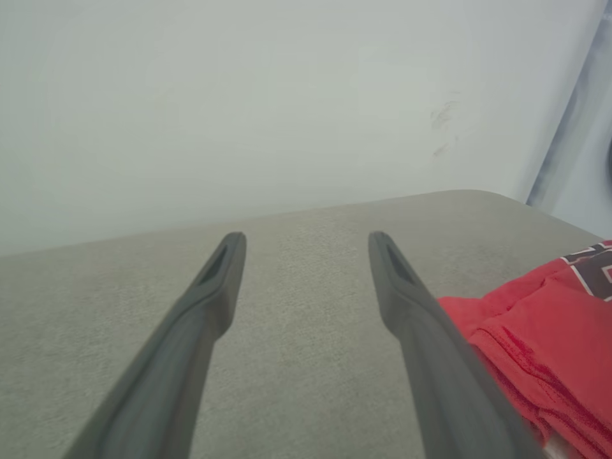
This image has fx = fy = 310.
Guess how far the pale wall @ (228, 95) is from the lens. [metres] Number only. 0.530
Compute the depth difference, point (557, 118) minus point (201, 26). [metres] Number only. 0.416
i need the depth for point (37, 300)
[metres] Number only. 0.277
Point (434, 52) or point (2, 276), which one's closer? point (2, 276)
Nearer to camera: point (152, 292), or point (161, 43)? point (152, 292)
